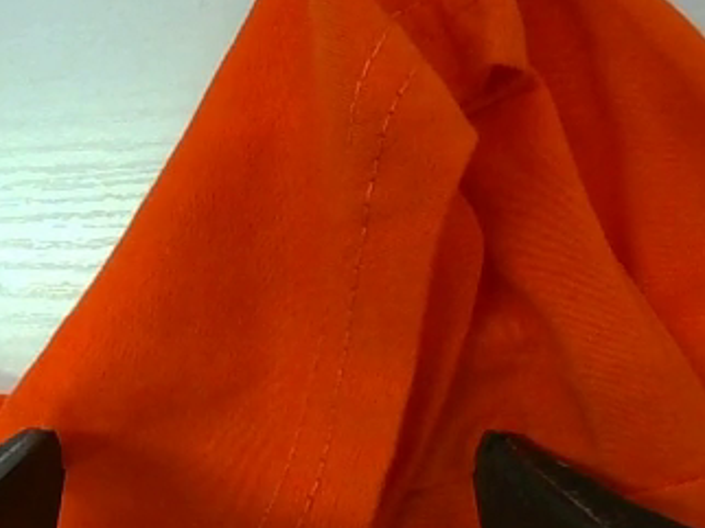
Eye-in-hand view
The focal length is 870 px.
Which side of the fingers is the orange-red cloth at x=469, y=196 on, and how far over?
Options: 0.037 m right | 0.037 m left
0.037 m right

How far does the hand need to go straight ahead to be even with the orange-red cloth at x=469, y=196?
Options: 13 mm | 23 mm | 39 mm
39 mm

